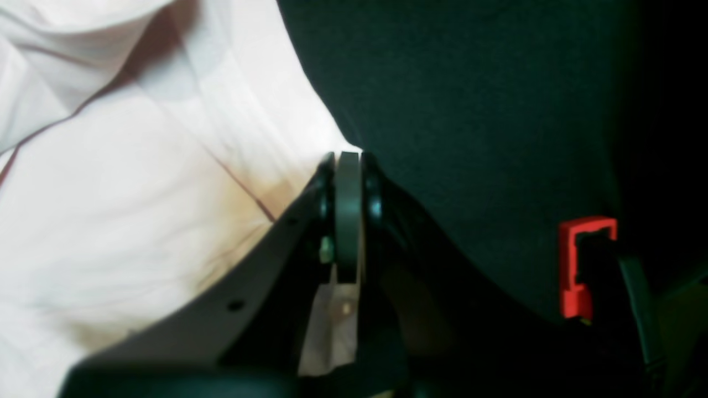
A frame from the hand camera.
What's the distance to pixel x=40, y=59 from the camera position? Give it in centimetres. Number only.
9.6
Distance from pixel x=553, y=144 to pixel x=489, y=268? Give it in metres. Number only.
0.069
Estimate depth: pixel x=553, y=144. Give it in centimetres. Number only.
14.9
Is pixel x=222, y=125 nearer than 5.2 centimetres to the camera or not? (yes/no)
No.
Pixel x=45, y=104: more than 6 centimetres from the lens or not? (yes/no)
Yes.
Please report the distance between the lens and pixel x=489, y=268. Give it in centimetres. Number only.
15.4
